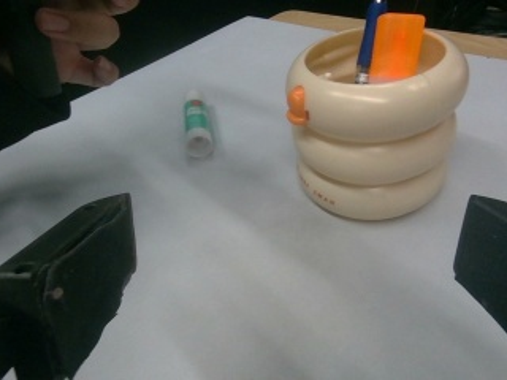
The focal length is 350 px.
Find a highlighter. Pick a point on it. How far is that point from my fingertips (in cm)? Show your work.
Where the fingertips would meet: at (286, 209), depth ≈ 11.2 cm
Highlighter: at (398, 38), depth ≈ 20.2 cm
Forward = object depth - fingertip depth = 20.2 - 11.2 = 9.0 cm
Right of the fingertips ≈ 7.3 cm
Down from the fingertips ≈ -9.5 cm
Straight-line distance = √(forward² + right² + down²) = √(9.0² + 7.3² + (-9.5)²) = 15.0 cm
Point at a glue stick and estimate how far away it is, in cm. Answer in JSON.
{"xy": [197, 122], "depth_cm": 32.7}
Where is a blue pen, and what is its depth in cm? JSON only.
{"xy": [365, 48], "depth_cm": 21.9}
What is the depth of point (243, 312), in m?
0.20
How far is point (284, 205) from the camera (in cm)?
26.2
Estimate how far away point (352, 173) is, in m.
0.20
